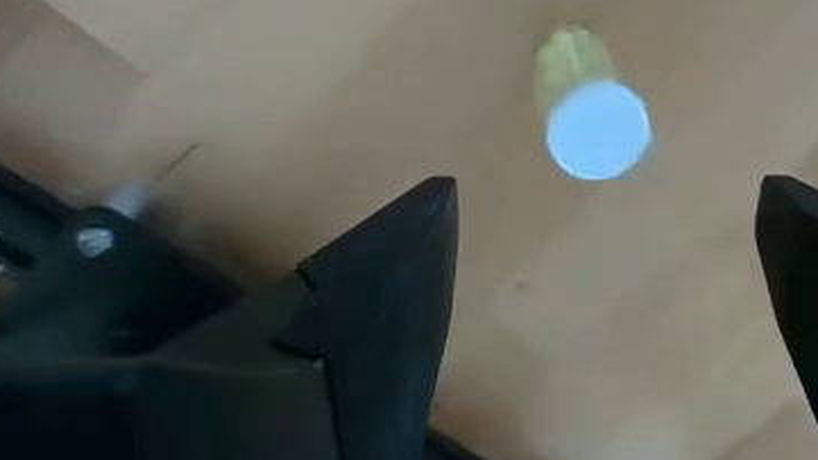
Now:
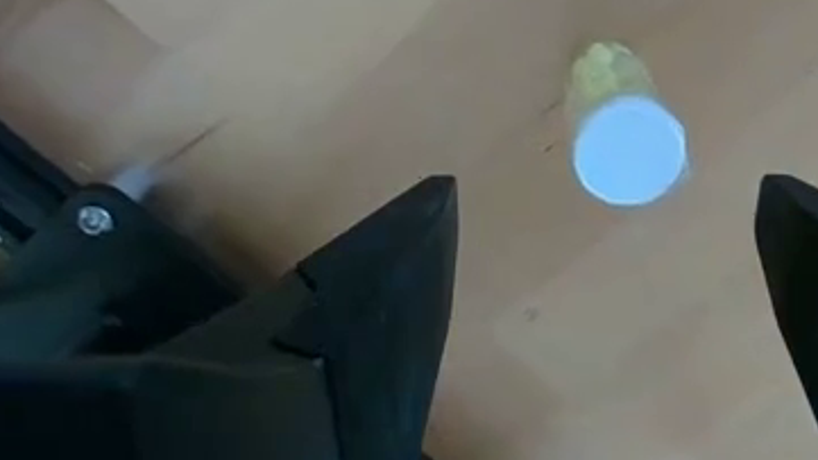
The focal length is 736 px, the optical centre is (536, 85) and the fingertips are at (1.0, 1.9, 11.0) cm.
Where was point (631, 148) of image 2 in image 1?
[600, 128]
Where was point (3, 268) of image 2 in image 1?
[9, 297]
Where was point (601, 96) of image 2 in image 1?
[568, 81]
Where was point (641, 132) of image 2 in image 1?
[608, 112]
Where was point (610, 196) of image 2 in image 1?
[585, 172]
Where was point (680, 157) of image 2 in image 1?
[646, 132]
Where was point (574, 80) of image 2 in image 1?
[541, 67]
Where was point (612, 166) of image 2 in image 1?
[584, 145]
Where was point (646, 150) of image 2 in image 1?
[615, 129]
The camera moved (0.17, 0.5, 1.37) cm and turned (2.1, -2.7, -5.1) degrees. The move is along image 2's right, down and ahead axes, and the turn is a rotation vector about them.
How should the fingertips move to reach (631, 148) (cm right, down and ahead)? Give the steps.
In image 1: (600, 128)
Lens distortion: small
With the camera's turn undone = (600, 128) rotated by (-2.1, 2.7, 5.1) degrees = (630, 163)
Disparity in y = 163 - 148 = 15 px
Pixels from centre = 163 - 85 = 78 px
Depth = (focal length * move down - pixels from centre * move ahead) / disparity = (736 * 0.5 - 78 * 1.37) / 15 = (368 - 106.86) / 15 = 261.14 / 15 = 17.4 cm
Right of the camera = (x - centre x) * depth / focal length = (631 - 536) * 17.4 / 736 = 2.2 cm
Down from the camera = (y - centre y) * depth / focal length = (148 - 85) * 17.4 / 736 = 1.5 cm
Offset = (right, down, depth) - fingertips = (2.2, 1.5, 17.4) - (1.0, 1.9, 11.0) = (1.2, -0.4, 6.4) cm
If I closed now, would that point be between the fingertips? no
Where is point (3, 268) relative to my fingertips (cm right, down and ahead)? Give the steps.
In image 1: (9, 297)
Lens distortion: small
With the camera's turn undone = (9, 297) rotated by (-2.1, 2.7, 5.1) degrees = (38, 274)
Disparity in x = 38 - 3 = 35 px
Pixels from centre = 38 - 536 = -498 px
Depth = (focal length * move right - pixels from centre * move ahead) / disparity = (736 * 0.17 - (-498) * 1.37) / 35 = (125.12 - (-682.26)) / 35 = 807.38 / 35 = 23.1 cm
Right of the camera ~ -17.0 cm
Down from the camera ~ 5.8 cm
Offset = (right, down, depth) - fingertips = (-17.0, 5.8, 23.1) - (1.0, 1.9, 11.0) = (-18.0, 3.9, 12.1) cm
If I closed now, would that point be between the fingertips? no
